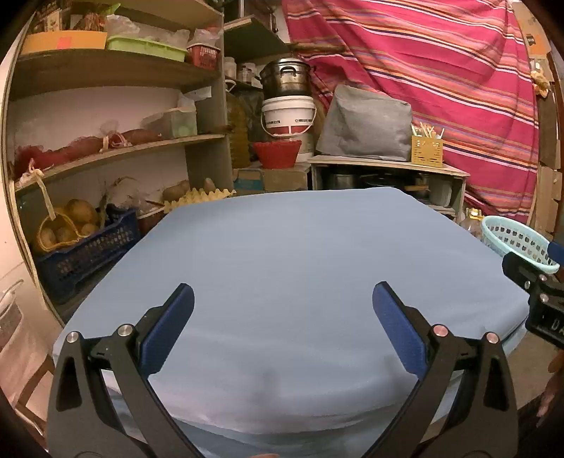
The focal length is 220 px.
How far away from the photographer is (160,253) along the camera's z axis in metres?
0.365

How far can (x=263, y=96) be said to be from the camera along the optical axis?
1.149 metres

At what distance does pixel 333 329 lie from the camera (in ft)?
0.645

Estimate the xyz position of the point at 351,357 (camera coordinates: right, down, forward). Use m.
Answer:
(0.063, 0.120, 0.163)

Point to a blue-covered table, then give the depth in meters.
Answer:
(300, 254), 0.338 meters

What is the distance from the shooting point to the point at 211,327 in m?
0.208

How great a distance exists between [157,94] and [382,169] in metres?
1.134

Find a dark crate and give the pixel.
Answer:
(88,247)

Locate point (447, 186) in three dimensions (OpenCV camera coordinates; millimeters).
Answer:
(776, -179, 797)

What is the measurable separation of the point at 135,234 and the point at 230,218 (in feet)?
1.003

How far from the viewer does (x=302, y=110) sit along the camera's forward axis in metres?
1.034

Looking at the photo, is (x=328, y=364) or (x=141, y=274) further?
(x=141, y=274)

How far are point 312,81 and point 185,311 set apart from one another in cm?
142.0

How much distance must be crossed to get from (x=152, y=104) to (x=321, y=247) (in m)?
0.909

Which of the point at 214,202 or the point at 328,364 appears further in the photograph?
the point at 214,202

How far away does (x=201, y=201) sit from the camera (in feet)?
2.786

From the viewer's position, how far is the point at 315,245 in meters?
0.360

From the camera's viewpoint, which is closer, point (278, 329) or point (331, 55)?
point (278, 329)

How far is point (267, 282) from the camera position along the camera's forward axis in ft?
0.913
